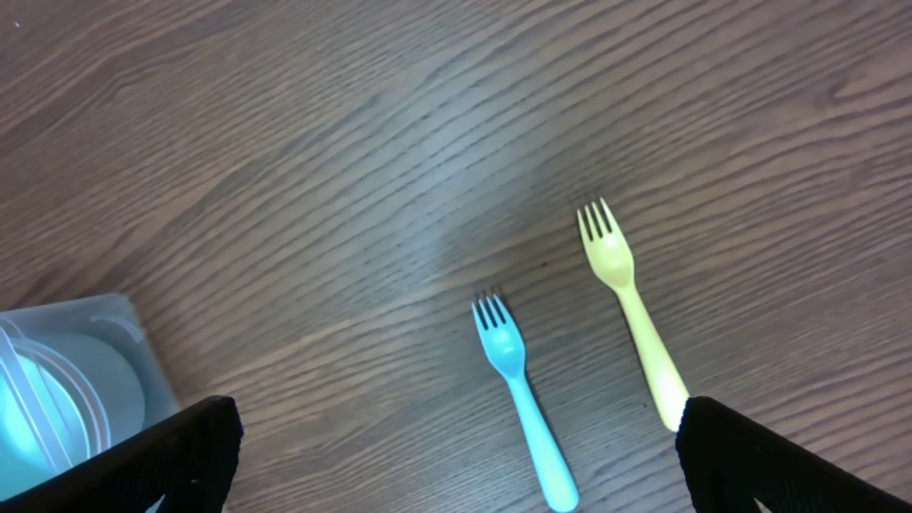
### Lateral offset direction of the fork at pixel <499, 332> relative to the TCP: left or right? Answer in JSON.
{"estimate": "right"}

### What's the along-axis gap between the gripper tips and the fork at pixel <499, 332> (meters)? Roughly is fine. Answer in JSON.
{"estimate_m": 0.18}

